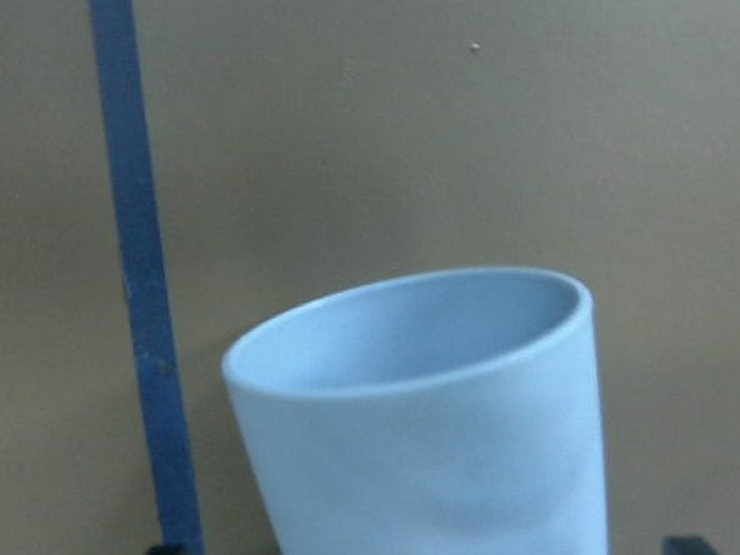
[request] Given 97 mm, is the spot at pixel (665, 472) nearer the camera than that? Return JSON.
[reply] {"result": false}
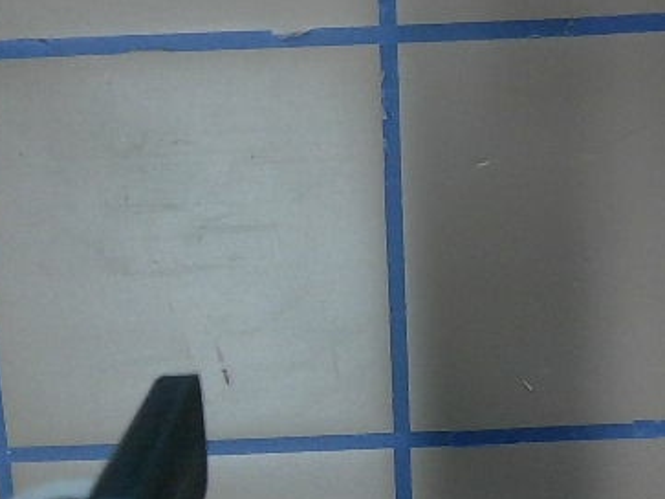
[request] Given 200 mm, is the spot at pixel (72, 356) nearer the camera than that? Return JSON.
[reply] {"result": false}
